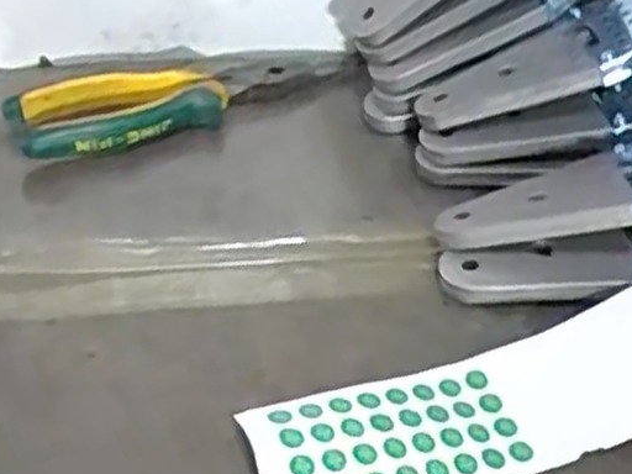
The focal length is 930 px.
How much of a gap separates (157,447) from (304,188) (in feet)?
0.554

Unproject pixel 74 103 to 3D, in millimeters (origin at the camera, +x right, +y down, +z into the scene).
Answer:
(-128, -71, 500)

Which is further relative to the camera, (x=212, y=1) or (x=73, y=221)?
(x=212, y=1)

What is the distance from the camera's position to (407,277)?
451mm

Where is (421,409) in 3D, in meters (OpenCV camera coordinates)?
(0.044, 0.072, 0.390)

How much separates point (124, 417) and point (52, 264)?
88mm

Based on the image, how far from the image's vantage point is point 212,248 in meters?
0.447

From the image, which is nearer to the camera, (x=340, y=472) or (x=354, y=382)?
(x=340, y=472)

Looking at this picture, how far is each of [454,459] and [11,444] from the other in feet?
0.575

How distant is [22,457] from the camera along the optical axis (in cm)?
37.4

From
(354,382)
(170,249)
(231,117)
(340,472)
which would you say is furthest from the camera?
(231,117)

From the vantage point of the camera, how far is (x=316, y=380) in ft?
1.300

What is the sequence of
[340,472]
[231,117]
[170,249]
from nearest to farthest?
[340,472] < [170,249] < [231,117]

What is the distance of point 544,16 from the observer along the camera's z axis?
0.493 metres

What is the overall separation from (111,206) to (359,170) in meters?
0.134

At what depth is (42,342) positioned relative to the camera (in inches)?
15.83

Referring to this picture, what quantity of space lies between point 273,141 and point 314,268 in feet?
0.336

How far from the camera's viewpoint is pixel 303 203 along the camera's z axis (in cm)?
48.1

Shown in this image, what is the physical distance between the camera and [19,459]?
0.373 meters

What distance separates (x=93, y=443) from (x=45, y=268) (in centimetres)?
9.2

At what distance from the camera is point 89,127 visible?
1.592 ft

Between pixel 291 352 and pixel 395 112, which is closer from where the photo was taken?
pixel 291 352

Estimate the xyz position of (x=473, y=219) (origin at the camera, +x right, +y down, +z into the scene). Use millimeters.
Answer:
(76, -9, 449)
